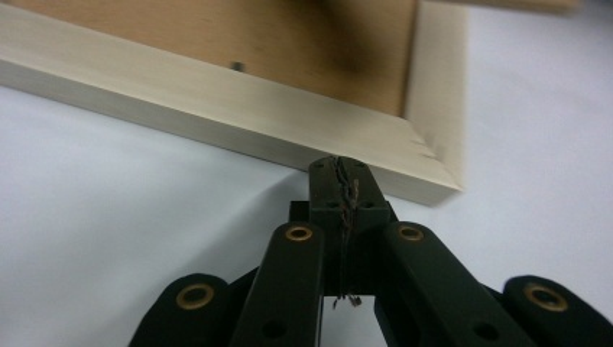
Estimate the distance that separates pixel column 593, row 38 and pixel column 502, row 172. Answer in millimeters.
~122 mm
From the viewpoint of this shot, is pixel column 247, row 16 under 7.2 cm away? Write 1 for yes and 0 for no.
0
